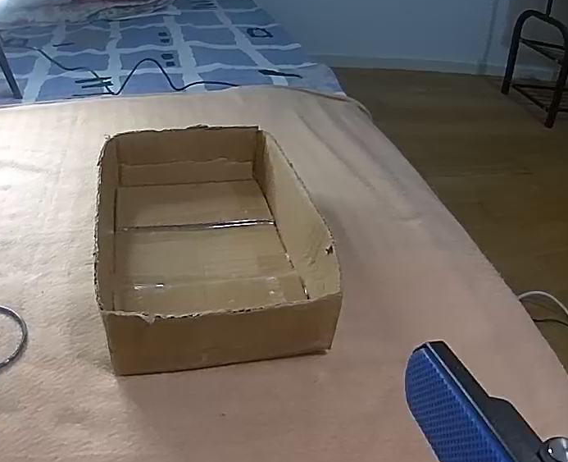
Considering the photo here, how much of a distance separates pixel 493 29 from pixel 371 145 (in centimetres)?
178.4

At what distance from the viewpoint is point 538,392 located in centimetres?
36.3

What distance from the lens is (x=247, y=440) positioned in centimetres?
31.1

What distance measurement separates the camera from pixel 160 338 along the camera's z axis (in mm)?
316

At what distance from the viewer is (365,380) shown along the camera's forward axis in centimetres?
36.1

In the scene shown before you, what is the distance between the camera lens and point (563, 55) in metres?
1.690

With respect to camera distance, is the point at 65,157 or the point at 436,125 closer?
the point at 65,157

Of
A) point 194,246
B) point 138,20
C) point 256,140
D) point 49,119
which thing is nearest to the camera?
point 194,246

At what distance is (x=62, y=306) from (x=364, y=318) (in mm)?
247

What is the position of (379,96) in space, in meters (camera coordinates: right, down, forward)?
(0.359, -0.482, 1.787)

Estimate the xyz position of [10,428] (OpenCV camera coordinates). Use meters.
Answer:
(-0.176, 0.137, 0.283)

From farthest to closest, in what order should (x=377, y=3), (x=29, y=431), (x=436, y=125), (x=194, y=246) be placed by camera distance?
(x=377, y=3)
(x=436, y=125)
(x=194, y=246)
(x=29, y=431)

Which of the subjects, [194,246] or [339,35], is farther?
[339,35]

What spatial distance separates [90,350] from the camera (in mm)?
349

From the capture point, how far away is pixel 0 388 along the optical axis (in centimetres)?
30.5

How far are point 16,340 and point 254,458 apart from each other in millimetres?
200

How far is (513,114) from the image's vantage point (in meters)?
1.784

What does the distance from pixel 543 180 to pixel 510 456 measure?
1522 mm

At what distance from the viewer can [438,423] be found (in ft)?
0.321

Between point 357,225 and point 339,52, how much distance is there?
5.277ft

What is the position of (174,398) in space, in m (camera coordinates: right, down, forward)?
(-0.072, 0.116, 0.329)

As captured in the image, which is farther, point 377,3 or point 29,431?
point 377,3

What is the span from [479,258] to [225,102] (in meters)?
0.431
